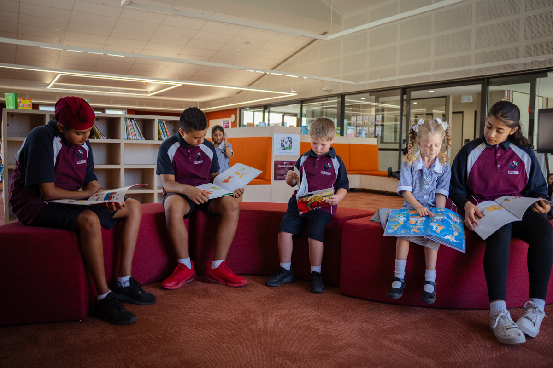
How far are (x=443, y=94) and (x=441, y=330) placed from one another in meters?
8.53

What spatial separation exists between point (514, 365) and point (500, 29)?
725 cm

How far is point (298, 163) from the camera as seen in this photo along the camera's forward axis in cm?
240

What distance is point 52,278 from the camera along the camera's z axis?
1.67 meters

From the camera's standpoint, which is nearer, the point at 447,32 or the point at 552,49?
the point at 552,49

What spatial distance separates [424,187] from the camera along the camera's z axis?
6.74 ft

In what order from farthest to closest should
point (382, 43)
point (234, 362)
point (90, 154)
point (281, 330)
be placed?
point (382, 43) > point (90, 154) > point (281, 330) > point (234, 362)

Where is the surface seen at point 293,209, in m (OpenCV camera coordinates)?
(0.10, 0.15, 2.30)

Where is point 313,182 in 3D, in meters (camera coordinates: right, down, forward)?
(0.22, -0.01, 2.30)

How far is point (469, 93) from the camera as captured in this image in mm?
8742

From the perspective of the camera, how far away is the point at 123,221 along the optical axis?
1936mm

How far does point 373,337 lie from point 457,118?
10931 millimetres

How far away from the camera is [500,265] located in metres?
1.71

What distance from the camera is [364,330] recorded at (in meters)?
1.67

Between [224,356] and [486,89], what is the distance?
7626mm

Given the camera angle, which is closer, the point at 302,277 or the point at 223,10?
the point at 302,277

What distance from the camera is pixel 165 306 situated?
1.89 m

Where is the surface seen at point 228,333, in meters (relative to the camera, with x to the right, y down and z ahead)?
(-0.20, 0.62, 1.61)

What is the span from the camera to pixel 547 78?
6.51m

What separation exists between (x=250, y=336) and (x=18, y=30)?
32.8 ft

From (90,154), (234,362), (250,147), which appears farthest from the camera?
(250,147)

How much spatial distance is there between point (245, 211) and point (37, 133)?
47.1 inches

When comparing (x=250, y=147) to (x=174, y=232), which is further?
(x=250, y=147)
